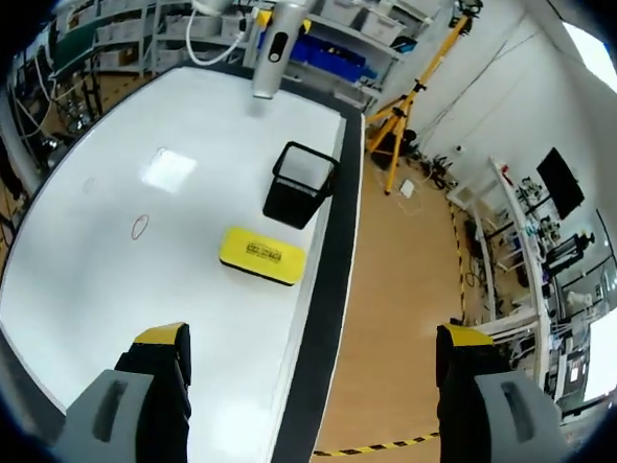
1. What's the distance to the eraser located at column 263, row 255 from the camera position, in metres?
0.278 metres
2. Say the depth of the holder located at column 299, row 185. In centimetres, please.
26.2 centimetres
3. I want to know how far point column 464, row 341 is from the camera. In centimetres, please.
7.4 centimetres
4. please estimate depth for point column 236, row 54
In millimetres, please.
1499 millimetres
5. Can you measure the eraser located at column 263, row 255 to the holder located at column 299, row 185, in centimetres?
10.0 centimetres
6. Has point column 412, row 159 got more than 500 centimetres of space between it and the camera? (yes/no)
no
